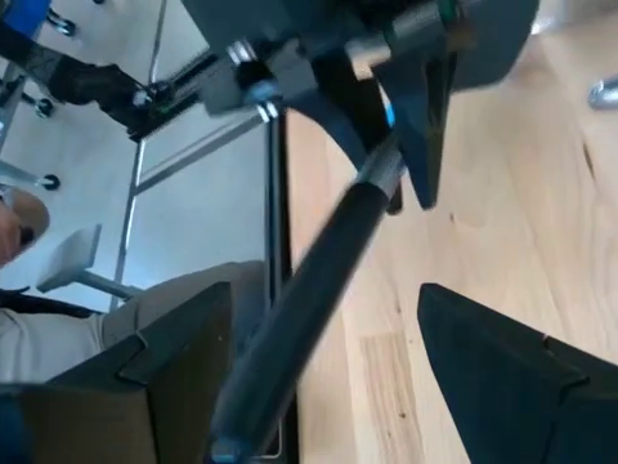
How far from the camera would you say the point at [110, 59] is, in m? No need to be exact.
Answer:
about 3.3 meters
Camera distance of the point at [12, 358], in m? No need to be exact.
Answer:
about 0.7 meters
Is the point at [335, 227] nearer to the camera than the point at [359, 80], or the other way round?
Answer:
the point at [335, 227]
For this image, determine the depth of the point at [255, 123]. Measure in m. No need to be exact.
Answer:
about 1.9 meters
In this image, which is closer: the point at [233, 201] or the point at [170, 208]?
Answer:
the point at [233, 201]
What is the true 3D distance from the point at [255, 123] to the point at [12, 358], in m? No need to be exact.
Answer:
about 1.4 meters
